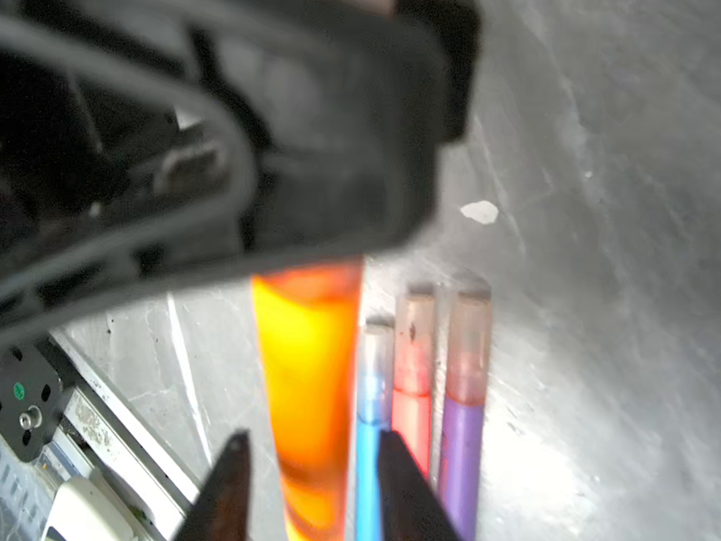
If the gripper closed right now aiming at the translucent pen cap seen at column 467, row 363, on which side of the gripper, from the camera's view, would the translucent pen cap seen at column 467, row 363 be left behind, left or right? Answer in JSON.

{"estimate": "right"}

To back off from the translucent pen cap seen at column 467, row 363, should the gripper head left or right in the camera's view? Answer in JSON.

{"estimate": "left"}

